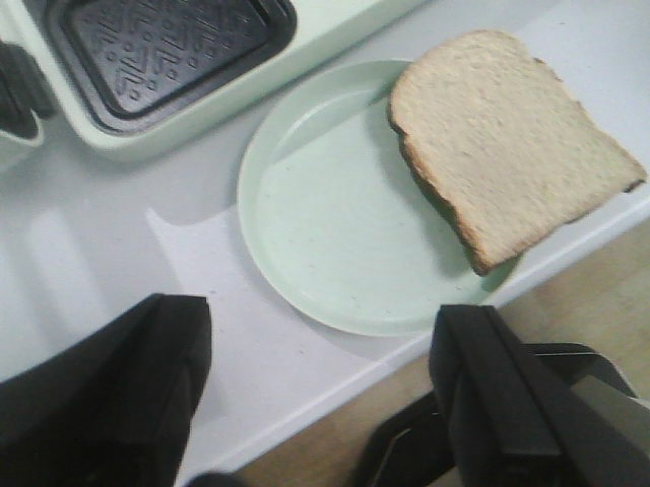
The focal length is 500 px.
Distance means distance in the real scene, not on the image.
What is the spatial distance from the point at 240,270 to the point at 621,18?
323 millimetres

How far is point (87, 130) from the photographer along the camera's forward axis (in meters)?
0.285

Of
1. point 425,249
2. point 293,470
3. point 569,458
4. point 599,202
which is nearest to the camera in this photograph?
point 569,458

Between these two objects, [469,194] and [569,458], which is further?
[469,194]

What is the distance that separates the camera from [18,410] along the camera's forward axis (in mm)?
68

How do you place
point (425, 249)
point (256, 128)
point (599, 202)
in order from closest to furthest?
point (599, 202) → point (425, 249) → point (256, 128)

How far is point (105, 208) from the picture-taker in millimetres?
336

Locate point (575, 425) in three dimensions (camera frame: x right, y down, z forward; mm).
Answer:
(37, 30, 74)

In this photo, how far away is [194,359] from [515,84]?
27.6cm

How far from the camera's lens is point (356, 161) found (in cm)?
33.3

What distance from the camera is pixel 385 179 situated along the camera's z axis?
32.9cm

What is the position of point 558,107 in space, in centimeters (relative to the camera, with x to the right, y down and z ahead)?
(13.9, -6.8, 30.1)

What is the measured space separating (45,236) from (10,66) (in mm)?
113

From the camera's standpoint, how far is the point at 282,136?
0.331 m

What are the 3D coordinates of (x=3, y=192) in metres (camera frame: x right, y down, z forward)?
(-0.220, -0.020, 0.342)

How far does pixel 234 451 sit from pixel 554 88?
0.287 m

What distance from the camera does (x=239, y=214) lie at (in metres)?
0.305

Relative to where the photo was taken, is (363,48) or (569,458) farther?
(363,48)

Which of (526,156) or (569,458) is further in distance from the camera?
(526,156)

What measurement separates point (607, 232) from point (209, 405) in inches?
10.58

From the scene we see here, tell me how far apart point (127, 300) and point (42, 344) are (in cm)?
5.7

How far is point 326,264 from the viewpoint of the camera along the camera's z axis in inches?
12.32

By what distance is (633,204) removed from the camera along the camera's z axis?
322mm
